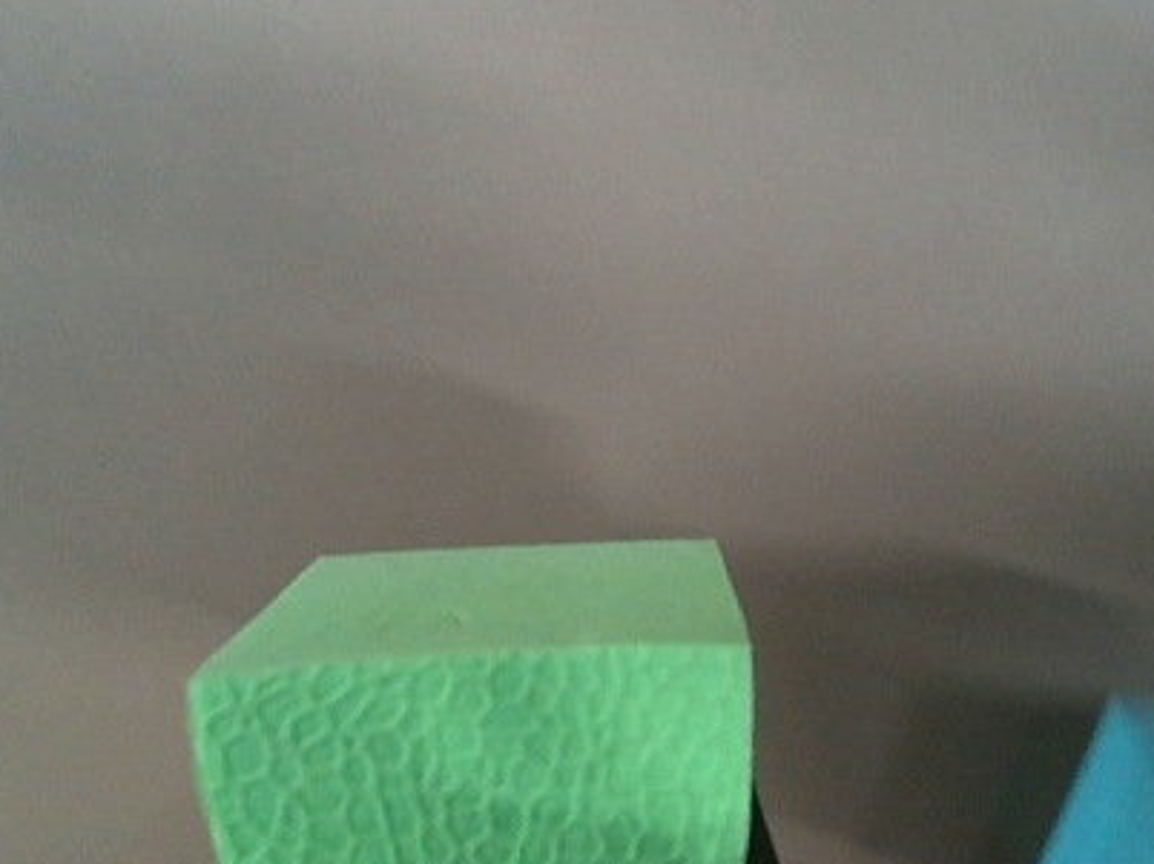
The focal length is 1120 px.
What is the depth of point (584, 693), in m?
0.111
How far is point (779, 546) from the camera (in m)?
0.259
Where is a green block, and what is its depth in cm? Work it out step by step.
Location: (472, 756)
Endpoints: (215, 842), (746, 822)
Size in pixels = √((746 - 215)² + (842 - 822)²) = 531 px
Real size ≈ 5.5 cm
Depth = focal length · real size / size in pixels = 1120 · 5.5 / 531 = 11.6 cm
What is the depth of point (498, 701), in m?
0.111
